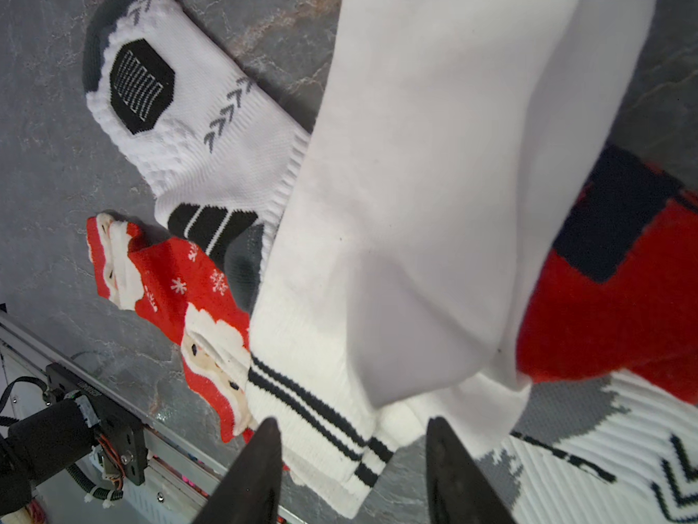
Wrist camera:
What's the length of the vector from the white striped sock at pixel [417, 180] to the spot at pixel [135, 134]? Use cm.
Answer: Approximately 18.1 centimeters
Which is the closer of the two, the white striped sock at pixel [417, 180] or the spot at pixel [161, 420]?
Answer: The white striped sock at pixel [417, 180]
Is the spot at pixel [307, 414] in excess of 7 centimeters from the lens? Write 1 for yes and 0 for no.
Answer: 1
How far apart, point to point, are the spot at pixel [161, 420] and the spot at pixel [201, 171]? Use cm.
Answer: Approximately 24.4 centimeters
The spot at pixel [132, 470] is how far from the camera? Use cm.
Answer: Approximately 36.8 centimeters
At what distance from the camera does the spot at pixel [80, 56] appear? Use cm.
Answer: Approximately 26.7 centimeters
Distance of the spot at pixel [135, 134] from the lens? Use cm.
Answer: Approximately 20.3 centimeters
